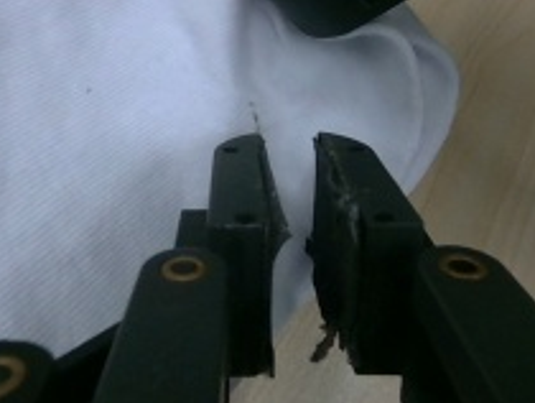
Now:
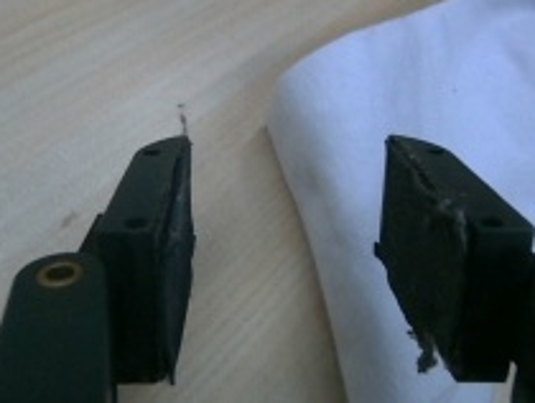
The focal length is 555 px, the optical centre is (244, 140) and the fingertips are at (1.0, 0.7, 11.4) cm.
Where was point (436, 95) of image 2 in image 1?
[53, 100]
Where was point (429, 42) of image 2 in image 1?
[32, 19]
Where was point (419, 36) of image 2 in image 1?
[6, 13]
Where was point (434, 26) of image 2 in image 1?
out of view
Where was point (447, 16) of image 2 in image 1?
out of view
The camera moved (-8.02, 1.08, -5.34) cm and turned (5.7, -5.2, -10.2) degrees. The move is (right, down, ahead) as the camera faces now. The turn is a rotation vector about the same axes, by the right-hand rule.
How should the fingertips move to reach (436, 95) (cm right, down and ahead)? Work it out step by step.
Match in image 1: (53, 100)
Lens distortion: small
Corrected for the turn = (53, 100) rotated by (-5.7, 5.2, 10.2) degrees = (113, 128)
Disparity in x = 113 − 436 = -323 px
Pixels from centre = 113 − 244 = -131 px
Depth = (focal length × move right − pixels from centre × move ahead) / disparity = (555 × (-8.02) − (-131) × (-5.34)) / (-323) = (-4451.1 − 699.54) / (-323) = -5150.64 / (-323) = 15.9 cm
Right of the camera = (x − centre x) × depth / focal length = (436 − 244) × 15.9 / 555 = 5.5 cm
Down from the camera = (y − centre y) × depth / focal length = (95 − 140) × 15.9 / 555 = -1.3 cm
Offset = (right, down, depth) − fingertips = (5.5, -1.3, 15.9) − (1.0, 0.7, 11.4) = (4.5, -2.0, 4.5) cm
Would closing now pinch that exact spot? no
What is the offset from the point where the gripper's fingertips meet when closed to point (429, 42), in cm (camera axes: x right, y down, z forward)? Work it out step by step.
Match in image 1: (32, 19)
Lens distortion: small
Corrected for the turn = (32, 19) rotated by (-5.7, 5.2, 10.2) degrees = (110, 49)
Disparity in x = 110 − 429 = -319 px
Pixels from centre = 110 − 244 = -134 px
Depth = (focal length × move right − pixels from centre × move ahead) / disparity = (555 × (-8.02) − (-134) × (-5.34)) / (-319) = (-4451.1 − 715.56) / (-319) = -5166.66 / (-319) = 16.2 cm
Right of the camera = (x − centre x) × depth / focal length = (429 − 244) × 16.2 / 555 = 5.4 cm
Down from the camera = (y − centre y) × depth / focal length = (42 − 140) × 16.2 / 555 = -2.9 cm
Offset = (right, down, depth) − fingertips = (5.4, -2.9, 16.2) − (1.0, 0.7, 11.4) = (4.4, -3.6, 4.8) cm
Would closing now pinch that exact spot? no
